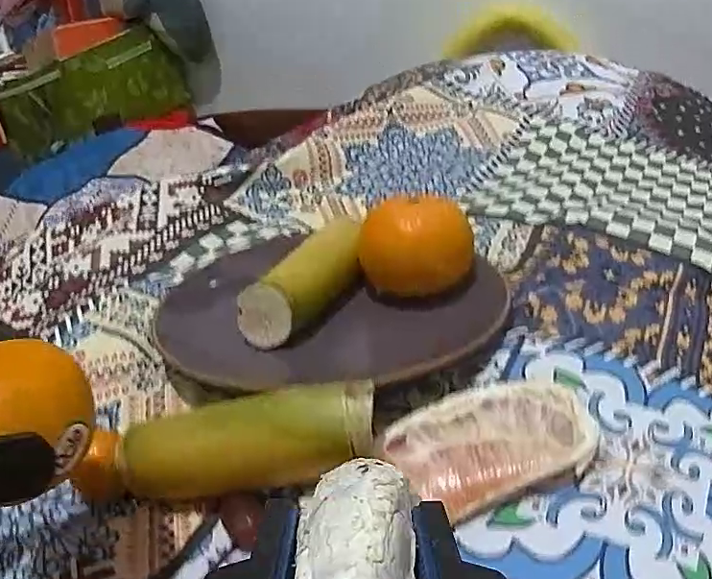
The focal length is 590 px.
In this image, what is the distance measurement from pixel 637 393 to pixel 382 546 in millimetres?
188

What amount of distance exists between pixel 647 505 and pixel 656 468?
0.80 inches

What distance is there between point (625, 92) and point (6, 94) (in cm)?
160.7

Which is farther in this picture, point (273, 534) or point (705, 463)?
point (705, 463)

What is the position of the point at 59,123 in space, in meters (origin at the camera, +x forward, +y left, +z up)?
(1.449, 0.803, 0.481)

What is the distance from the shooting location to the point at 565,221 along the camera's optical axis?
0.372m

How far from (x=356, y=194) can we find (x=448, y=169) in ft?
0.254

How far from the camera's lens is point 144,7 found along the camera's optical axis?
1.486 meters

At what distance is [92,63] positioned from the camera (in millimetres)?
1397

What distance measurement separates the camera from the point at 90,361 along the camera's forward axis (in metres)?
0.307

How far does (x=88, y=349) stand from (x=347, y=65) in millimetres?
1387

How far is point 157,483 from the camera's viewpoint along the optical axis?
22.1 cm

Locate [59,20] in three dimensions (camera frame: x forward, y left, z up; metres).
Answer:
(1.421, 0.826, 0.797)

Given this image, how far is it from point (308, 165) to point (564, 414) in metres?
0.336

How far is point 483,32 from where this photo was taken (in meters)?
1.342

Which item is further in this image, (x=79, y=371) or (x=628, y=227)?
(x=628, y=227)

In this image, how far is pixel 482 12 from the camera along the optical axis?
1.311 metres

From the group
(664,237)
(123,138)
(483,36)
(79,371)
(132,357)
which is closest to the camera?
(79,371)

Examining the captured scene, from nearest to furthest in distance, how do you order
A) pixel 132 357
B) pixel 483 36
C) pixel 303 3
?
pixel 132 357
pixel 483 36
pixel 303 3

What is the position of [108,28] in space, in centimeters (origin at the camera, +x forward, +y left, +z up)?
(145.2, 67.5, 75.3)

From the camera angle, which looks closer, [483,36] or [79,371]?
[79,371]

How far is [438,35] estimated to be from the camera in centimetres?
139.0

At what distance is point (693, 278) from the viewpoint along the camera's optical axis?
321 millimetres
